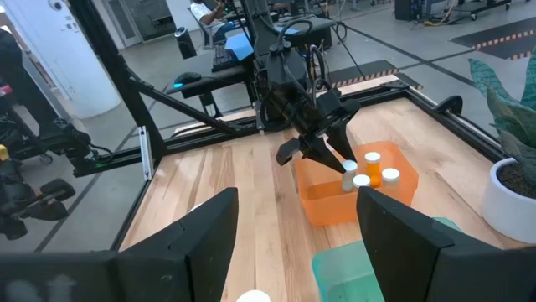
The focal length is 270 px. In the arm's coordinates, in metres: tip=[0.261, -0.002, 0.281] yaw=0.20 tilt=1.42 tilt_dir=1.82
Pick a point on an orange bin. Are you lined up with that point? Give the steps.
Orange bin: at (328, 204)
Where the gripper would land if lowered straight down: below the picture
Gap right in the picture ~ 0.025 m
Gap up in the picture ~ 0.256 m
Picture right, in the arm's axes = (cos(yaw), sin(yaw)) = (cos(0.20), sin(0.20)) = (0.980, 0.199)
Picture up, in the arm's axes = (-sin(yaw), cos(yaw)) = (-0.199, 0.980)
Move = gap right * picture right + gap up * picture up = 0.025 * (0.980, 0.199) + 0.256 * (-0.199, 0.980) = (-0.026, 0.256) m
Goal = tip + move = (0.261, -0.002) + (-0.026, 0.256) = (0.235, 0.254) m
Length of the move = sqrt((-0.026)**2 + 0.256**2) = 0.257 m
Lined up (within 0.02 m)? 0.257 >= 0.02, so no
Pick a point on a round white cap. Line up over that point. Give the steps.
Round white cap: at (389, 173)
Where the gripper would land if lowered straight down: below the picture
Gap right in the picture ~ 0.132 m
Gap up in the picture ~ 0.279 m
Picture right, in the arm's axes = (cos(yaw), sin(yaw)) = (cos(0.20), sin(0.20)) = (0.980, 0.199)
Picture up, in the arm's axes = (-sin(yaw), cos(yaw)) = (-0.199, 0.980)
Move = gap right * picture right + gap up * picture up = 0.132 * (0.980, 0.199) + 0.279 * (-0.199, 0.980) = (0.074, 0.300) m
Goal = tip + move = (0.261, -0.002) + (0.074, 0.300) = (0.335, 0.298) m
Length of the move = sqrt(0.074**2 + 0.300**2) = 0.309 m
Lined up to begin with (within 0.02 m)? 0.309 >= 0.02, so no
